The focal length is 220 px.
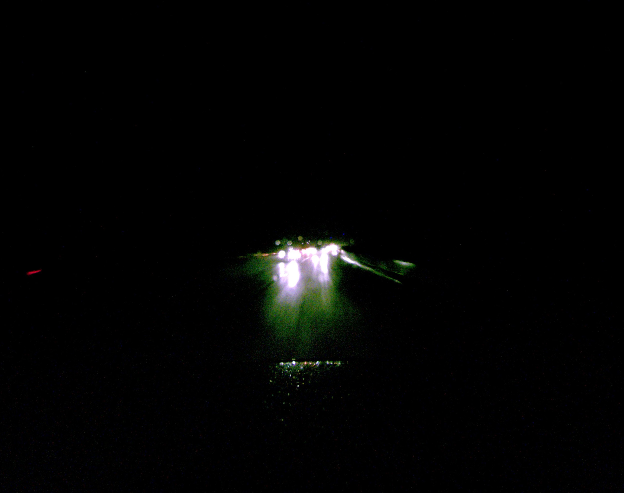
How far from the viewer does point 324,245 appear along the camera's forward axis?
4620cm

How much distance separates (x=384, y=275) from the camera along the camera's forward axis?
34.4ft

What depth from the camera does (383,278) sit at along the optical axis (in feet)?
34.5

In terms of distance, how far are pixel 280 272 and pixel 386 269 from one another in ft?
24.8

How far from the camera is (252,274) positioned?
14.3 metres

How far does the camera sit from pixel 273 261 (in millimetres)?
27096

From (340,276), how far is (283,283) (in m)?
3.12

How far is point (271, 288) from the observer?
9174 mm

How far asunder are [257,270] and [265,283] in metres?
6.14

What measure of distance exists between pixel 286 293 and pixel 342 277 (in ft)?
13.2

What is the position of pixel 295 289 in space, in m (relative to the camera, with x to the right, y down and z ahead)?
(-0.71, 1.61, 8.69)

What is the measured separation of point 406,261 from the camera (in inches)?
374

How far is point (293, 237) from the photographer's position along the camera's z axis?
18.2ft

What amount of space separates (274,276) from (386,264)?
6283 millimetres

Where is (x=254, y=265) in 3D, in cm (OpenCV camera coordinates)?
(-608, 168, 2251)

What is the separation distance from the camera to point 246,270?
55.3ft

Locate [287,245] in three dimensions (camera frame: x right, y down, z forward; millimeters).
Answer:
(-624, -72, 5387)
